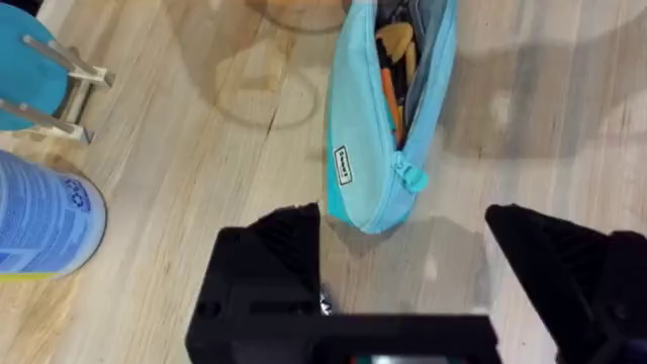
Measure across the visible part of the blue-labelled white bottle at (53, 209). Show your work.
Physical span ≈ 9.7 cm
Opposite edges: (53, 171), (53, 276)
Span in the image = 276 − 171 = 105 px
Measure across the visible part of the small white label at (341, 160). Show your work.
Physical span ≈ 3.2 cm
Opposite edges: (339, 147), (346, 183)
Span in the image = √((346 − 339)² + (183 − 147)²) = 37 px
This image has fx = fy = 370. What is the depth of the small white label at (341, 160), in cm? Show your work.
Depth = focal length × physical span ÷ span in the image = 370 × 3.2 ÷ 37 = 32.0 cm
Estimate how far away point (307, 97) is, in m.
0.39
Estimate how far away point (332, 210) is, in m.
0.34
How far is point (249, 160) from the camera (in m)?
0.38
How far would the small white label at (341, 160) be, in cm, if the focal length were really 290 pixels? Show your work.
Depth = focal length × physical span ÷ span in the image = 290 × 3.2 ÷ 37 = 25.1 cm
